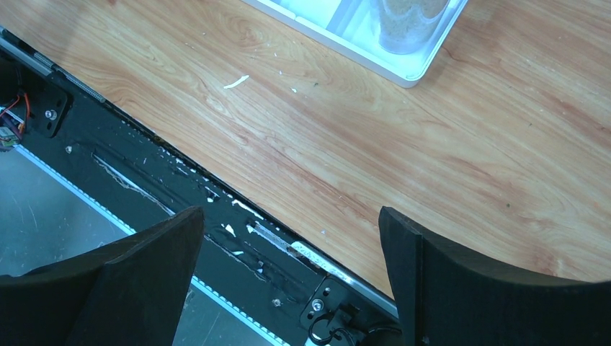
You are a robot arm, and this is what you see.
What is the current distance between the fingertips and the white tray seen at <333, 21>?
242 millimetres

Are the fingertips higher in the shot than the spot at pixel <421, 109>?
no

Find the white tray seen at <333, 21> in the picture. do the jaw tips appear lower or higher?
lower

